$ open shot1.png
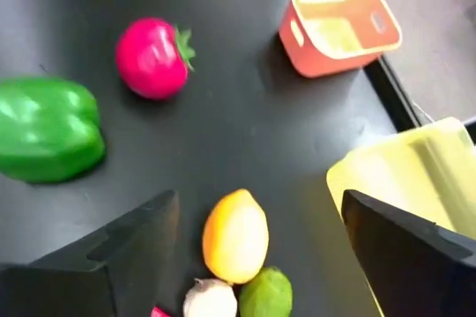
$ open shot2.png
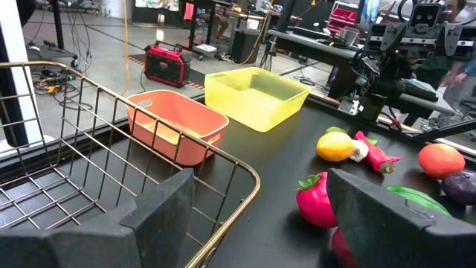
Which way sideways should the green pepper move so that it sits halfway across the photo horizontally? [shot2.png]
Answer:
Left.
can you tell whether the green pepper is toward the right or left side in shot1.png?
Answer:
Left.
